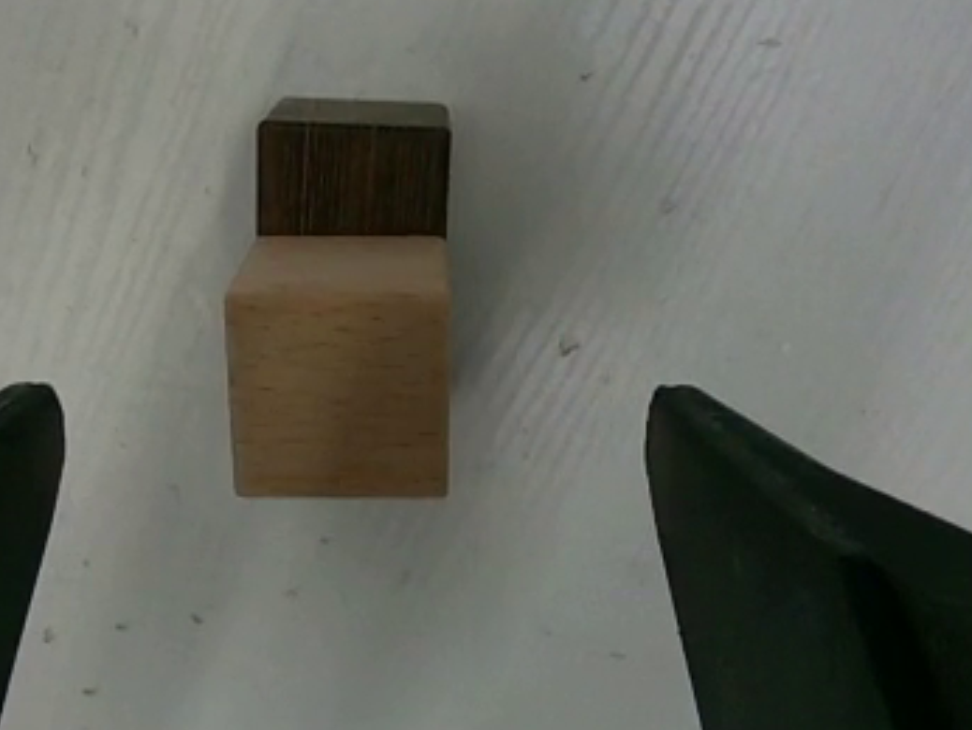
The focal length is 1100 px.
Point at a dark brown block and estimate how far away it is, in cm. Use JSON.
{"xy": [352, 167], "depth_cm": 16.9}
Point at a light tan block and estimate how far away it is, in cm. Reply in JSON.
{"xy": [338, 366], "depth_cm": 14.9}
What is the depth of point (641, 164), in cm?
19.9
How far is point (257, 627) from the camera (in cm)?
22.8
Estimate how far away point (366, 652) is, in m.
0.230
